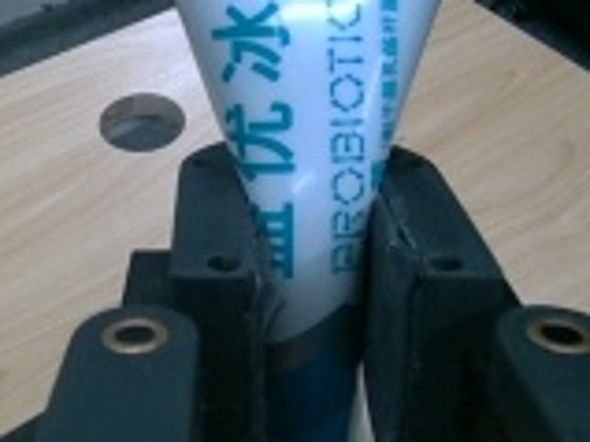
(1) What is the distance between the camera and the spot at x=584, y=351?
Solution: It's 7.3 cm away.
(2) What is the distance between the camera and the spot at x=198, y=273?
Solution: It's 7.7 cm away.
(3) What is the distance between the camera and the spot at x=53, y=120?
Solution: It's 45.0 cm away.
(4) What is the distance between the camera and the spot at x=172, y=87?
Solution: It's 47.7 cm away.
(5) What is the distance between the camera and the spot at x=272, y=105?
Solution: It's 8.3 cm away.
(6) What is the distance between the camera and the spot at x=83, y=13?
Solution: It's 144.9 cm away.
